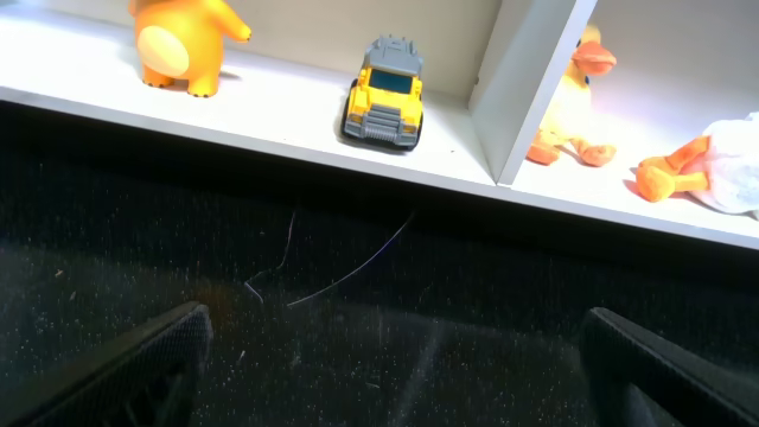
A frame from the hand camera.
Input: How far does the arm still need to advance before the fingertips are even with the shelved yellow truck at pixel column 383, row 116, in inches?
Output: 8.3 in
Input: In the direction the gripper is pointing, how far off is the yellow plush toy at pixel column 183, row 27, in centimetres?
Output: 23.9 cm
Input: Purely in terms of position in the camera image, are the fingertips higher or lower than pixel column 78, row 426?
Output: higher
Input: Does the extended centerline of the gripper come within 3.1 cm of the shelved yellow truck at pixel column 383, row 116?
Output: yes
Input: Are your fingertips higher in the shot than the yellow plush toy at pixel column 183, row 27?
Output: no
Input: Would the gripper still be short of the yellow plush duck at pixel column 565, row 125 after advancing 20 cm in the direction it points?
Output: yes
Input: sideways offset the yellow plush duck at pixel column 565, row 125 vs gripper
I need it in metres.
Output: 0.157 m right
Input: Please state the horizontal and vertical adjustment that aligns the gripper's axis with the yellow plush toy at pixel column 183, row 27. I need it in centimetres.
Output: 15.7 cm left, then 7.2 cm up
